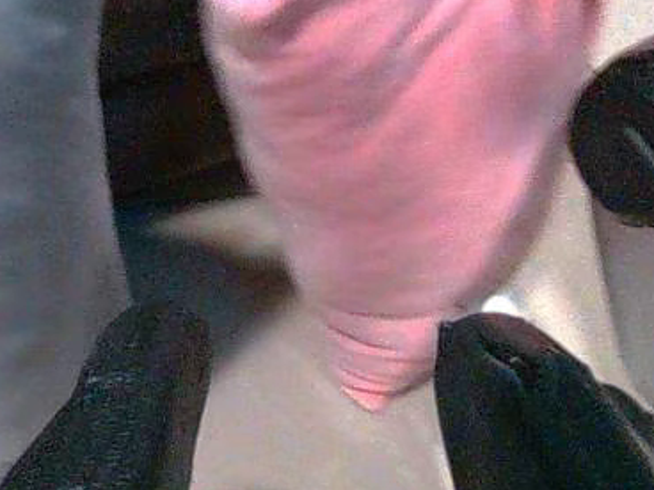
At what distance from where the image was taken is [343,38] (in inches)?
12.67

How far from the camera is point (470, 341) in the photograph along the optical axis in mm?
91

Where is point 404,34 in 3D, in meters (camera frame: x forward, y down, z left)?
(0.332, -0.093, -0.034)

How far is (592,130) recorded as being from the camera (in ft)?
1.275

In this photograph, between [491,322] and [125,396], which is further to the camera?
[491,322]

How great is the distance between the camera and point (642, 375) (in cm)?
45.4

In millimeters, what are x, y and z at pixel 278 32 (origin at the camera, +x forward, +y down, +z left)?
(313, -90, 21)

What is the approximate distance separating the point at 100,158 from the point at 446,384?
257mm

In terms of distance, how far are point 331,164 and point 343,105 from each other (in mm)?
39

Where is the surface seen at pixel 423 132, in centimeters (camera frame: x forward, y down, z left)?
(36.8, -5.5, -4.7)

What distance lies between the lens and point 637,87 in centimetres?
35.3

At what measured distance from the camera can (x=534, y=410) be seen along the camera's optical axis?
0.075 meters

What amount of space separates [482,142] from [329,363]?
27.7 cm

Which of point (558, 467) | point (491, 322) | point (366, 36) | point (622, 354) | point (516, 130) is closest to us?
point (558, 467)

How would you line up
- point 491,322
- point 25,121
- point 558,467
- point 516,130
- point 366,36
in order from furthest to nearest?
point 516,130, point 366,36, point 25,121, point 491,322, point 558,467

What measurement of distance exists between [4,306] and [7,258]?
28mm

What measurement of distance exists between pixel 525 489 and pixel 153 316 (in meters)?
0.045

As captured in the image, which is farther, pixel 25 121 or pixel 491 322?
pixel 25 121

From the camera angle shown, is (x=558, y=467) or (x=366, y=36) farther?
(x=366, y=36)

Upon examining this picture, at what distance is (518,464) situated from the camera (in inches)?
2.98

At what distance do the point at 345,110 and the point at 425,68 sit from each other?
4.1cm

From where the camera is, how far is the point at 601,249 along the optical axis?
0.442 metres

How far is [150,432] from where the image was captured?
2.59 inches
